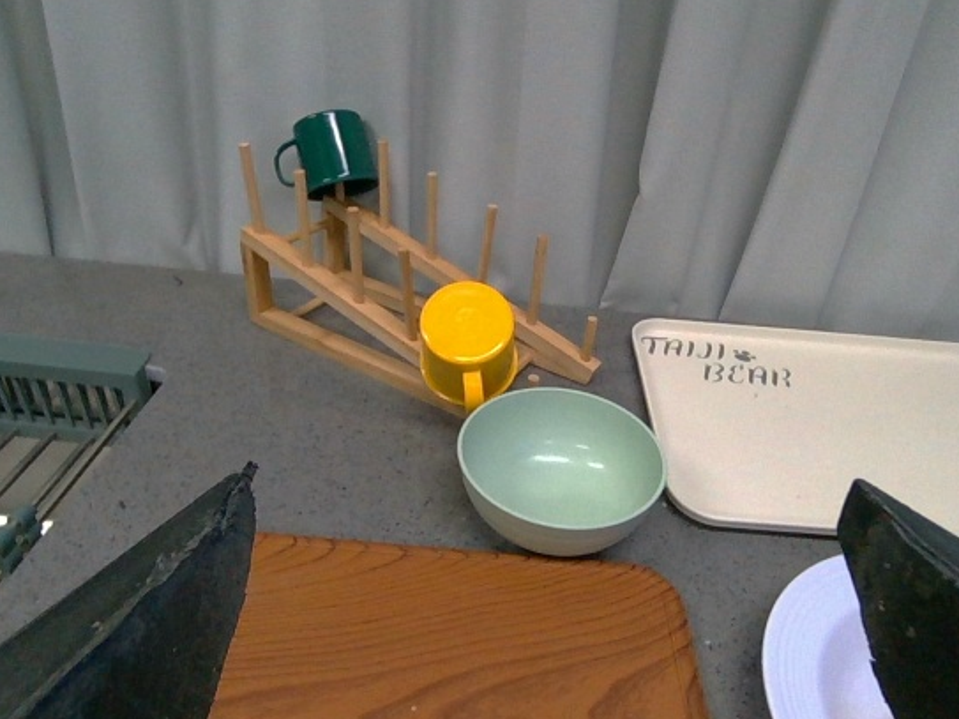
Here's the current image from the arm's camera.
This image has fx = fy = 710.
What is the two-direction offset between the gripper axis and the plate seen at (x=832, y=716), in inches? right by 6.8 / down by 10.5
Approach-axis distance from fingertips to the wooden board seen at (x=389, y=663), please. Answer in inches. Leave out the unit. 6.9
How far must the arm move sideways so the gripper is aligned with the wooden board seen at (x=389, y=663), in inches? left by 2.2
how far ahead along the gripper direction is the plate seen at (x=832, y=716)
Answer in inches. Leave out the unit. 5.7
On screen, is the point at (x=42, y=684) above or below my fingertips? below
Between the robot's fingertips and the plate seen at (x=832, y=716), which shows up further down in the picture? the plate seen at (x=832, y=716)
